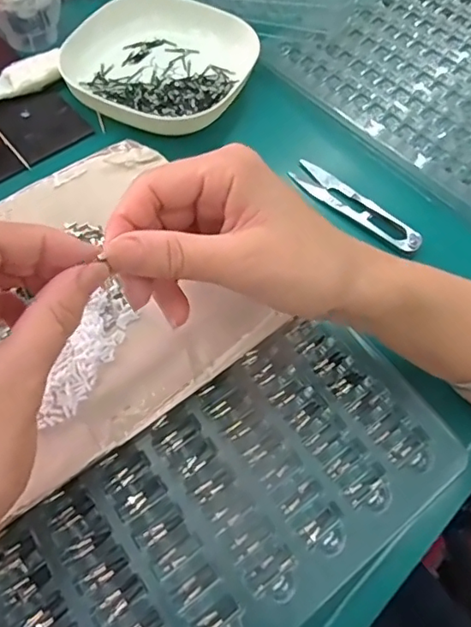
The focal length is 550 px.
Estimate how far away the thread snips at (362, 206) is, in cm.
39.0
